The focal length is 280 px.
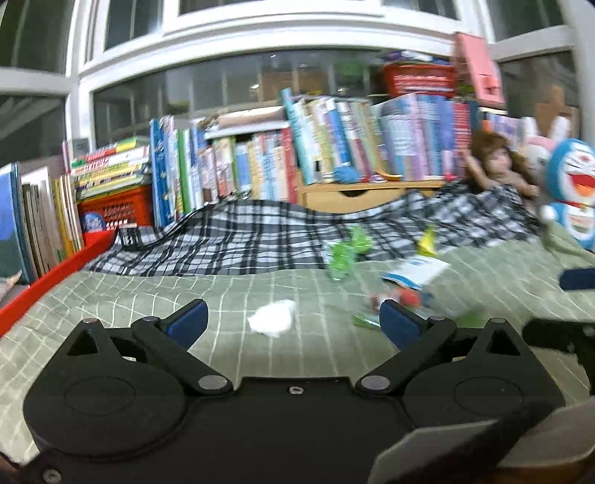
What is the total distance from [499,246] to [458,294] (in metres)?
0.196

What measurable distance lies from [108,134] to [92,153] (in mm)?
335

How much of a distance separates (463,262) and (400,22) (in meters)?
0.751

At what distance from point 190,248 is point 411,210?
0.517m

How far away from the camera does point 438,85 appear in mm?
608

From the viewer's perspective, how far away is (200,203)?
2.139 feet

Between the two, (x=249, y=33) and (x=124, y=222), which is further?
(x=249, y=33)

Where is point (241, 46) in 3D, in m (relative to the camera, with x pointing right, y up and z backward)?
(-0.162, 0.562, -0.686)

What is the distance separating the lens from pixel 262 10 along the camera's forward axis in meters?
0.613

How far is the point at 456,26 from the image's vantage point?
629 millimetres

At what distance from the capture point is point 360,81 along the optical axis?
2.720 feet

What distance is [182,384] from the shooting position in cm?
5.9

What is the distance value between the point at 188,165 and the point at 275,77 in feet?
1.465

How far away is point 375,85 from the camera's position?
32.86 inches

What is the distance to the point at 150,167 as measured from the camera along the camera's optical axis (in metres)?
0.589

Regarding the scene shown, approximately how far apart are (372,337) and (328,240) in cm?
28.7

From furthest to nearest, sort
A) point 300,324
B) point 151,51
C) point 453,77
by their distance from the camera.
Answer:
1. point 151,51
2. point 453,77
3. point 300,324

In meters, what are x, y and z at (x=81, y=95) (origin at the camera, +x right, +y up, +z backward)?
(-0.774, 0.503, -0.682)

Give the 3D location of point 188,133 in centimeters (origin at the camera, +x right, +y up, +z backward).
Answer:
(-25.6, 24.1, -59.8)

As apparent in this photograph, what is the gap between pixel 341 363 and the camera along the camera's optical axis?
0.236 metres

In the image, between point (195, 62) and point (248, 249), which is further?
point (195, 62)

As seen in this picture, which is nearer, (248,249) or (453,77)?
(248,249)

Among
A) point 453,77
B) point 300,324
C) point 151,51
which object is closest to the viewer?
point 300,324
